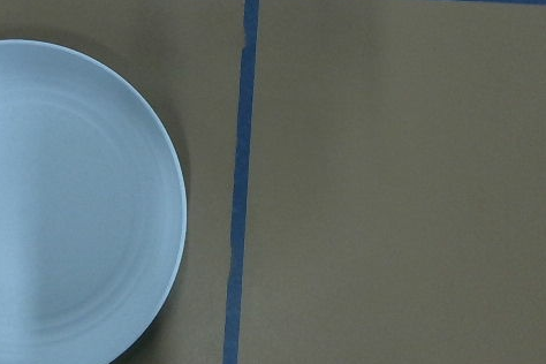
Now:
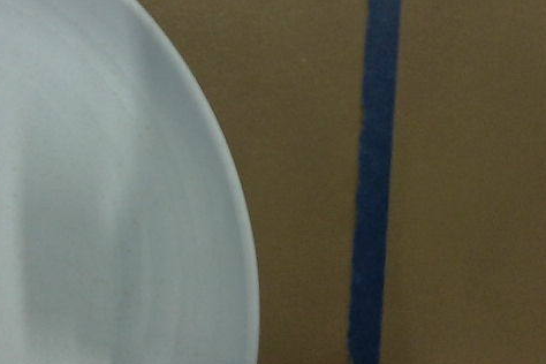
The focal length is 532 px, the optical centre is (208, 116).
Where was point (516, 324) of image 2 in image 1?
[303, 228]
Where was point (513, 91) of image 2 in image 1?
[300, 129]
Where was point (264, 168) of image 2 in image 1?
[195, 161]
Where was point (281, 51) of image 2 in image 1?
[202, 111]
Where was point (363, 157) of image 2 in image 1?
[237, 156]
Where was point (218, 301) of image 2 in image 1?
[173, 214]
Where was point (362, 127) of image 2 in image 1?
[237, 144]
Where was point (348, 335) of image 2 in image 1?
[231, 234]
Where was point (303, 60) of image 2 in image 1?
[212, 115]
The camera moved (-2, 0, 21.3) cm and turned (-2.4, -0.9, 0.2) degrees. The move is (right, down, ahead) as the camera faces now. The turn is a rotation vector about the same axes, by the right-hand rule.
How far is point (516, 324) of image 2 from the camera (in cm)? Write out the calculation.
In image 1: (303, 228)
Lens distortion: small
Without the rotation = (303, 228) rotated by (2.4, 0.9, -0.2) degrees = (311, 205)
Parallax in x = 311 - 516 = -205 px
Pixels from centre = 311 - 208 = 103 px
Depth = (focal length * move right - pixels from centre * move ahead) / parallax = (532 * (-2) - 103 * 21.3) / (-205) = (-1064 - 2193.9) / (-205) = -3257.9 / (-205) = 15.9 cm
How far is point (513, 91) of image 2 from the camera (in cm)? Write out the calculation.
In image 1: (300, 129)
Lens distortion: small
Without the rotation = (300, 129) rotated by (2.4, 0.9, -0.2) degrees = (309, 106)
Parallax in x = 309 - 513 = -204 px
Pixels from centre = 309 - 208 = 101 px
Depth = (focal length * move right - pixels from centre * move ahead) / parallax = (532 * (-2) - 101 * 21.3) / (-204) = (-1064 - 2151.3) / (-204) = -3215.3 / (-204) = 15.8 cm
